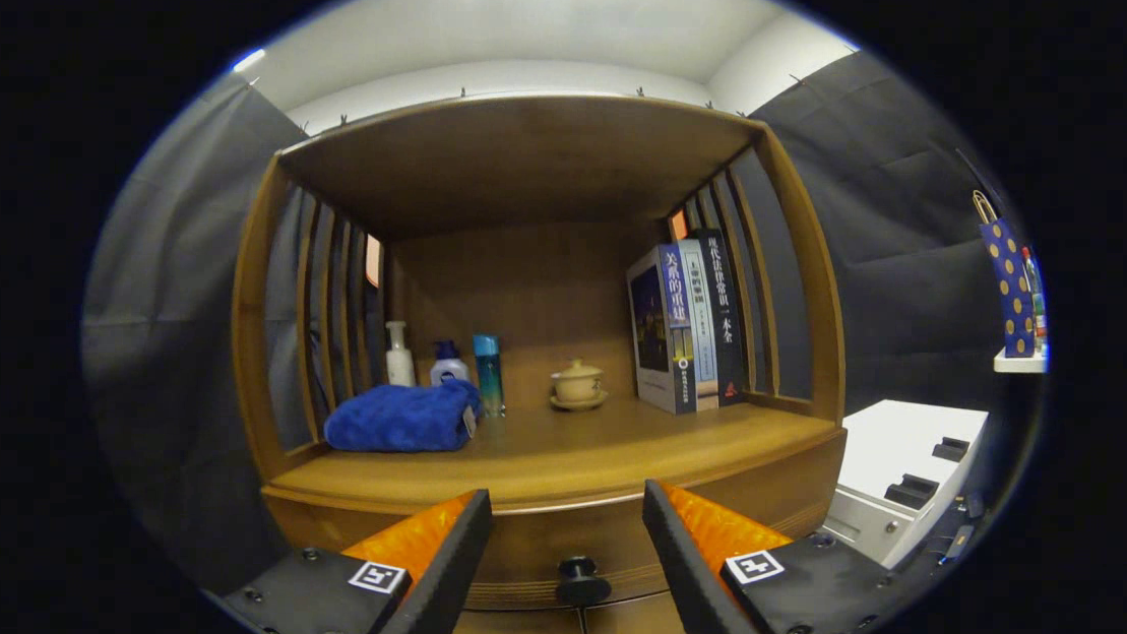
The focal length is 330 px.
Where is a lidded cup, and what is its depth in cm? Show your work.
Position in the image: (577, 384)
Edges: (551, 385), (602, 385)
Size in pixels = 602 - 551 = 51 px
Real size ~ 7.9 cm
Depth = focal length * real size / size in pixels = 330 * 7.9 / 51 = 51.1 cm
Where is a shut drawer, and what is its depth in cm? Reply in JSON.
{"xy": [554, 548], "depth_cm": 20.0}
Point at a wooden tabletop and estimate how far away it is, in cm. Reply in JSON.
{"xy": [564, 450], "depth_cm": 32.0}
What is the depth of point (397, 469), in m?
0.279
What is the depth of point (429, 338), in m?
0.563
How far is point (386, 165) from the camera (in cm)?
31.8
